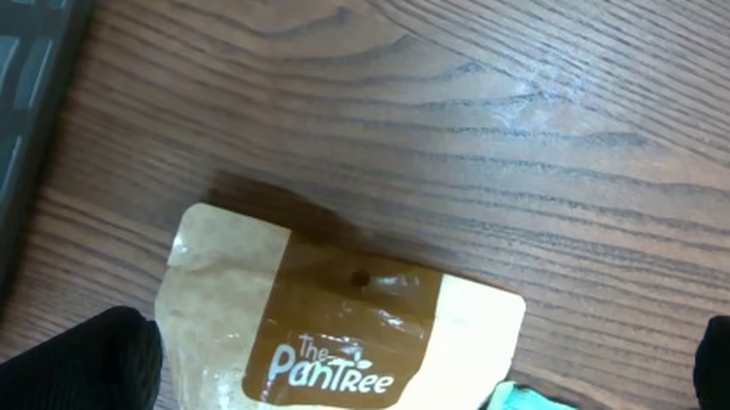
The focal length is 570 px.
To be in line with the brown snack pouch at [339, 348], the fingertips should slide 0.03 m left.
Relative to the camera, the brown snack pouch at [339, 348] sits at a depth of 0.23 m.
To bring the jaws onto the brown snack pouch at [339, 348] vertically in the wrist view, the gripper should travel 0.10 m down.
